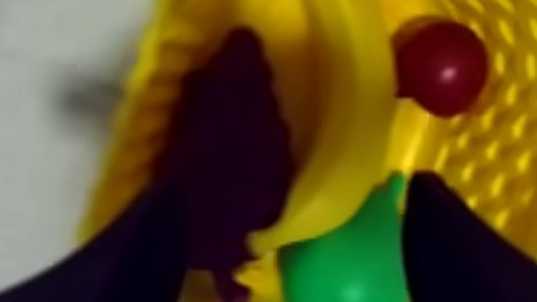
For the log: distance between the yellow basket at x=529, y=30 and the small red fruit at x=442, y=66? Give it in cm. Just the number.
4.4
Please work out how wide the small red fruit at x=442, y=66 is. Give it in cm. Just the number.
4.4
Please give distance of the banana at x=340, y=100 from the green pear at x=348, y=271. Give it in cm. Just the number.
7.7
